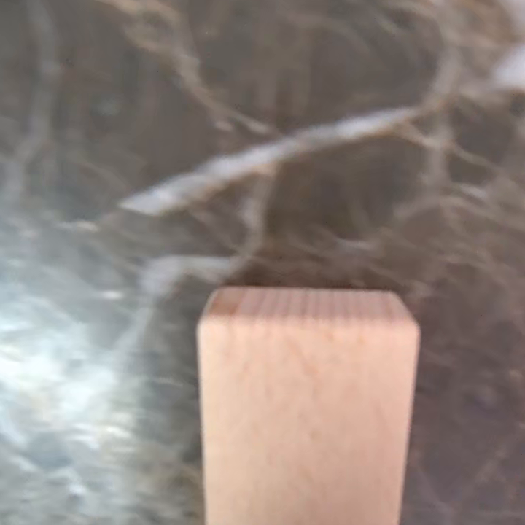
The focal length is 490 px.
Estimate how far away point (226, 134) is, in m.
0.069
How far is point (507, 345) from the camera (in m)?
0.083
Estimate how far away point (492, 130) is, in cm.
7.1
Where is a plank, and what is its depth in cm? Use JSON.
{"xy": [306, 358], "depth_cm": 6.7}
